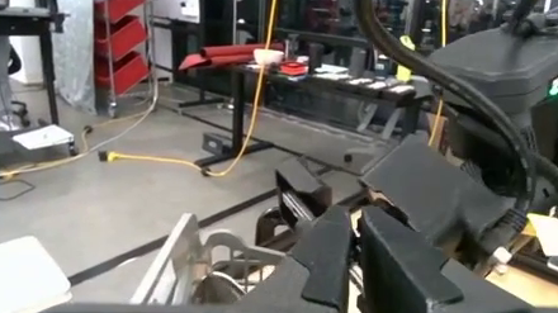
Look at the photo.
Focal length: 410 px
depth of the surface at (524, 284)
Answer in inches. 19.5
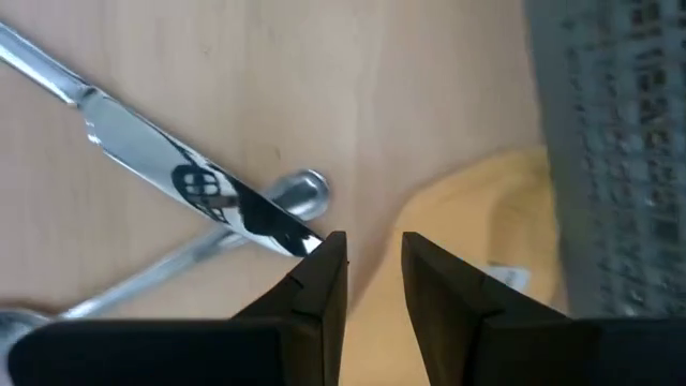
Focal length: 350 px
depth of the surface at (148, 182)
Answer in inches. 5.6
